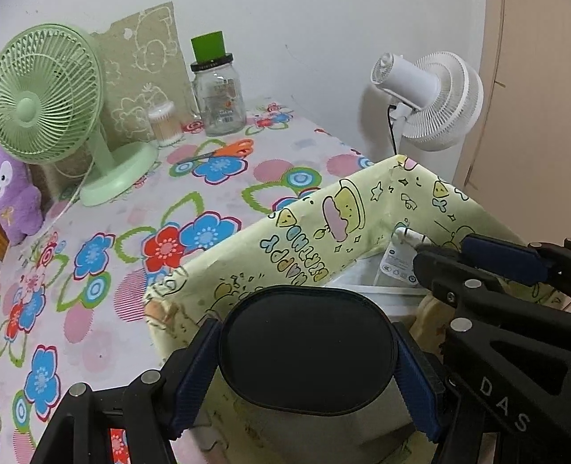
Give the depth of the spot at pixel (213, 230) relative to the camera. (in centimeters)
around 29.1 centimeters

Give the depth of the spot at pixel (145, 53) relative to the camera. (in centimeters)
around 39.8 centimeters

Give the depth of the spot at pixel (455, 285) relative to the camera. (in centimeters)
around 9.6 centimeters

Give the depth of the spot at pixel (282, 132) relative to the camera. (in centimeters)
around 43.0 centimeters

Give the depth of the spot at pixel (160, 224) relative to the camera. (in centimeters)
around 31.4 centimeters

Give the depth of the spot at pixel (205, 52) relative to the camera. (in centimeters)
around 35.3 centimeters

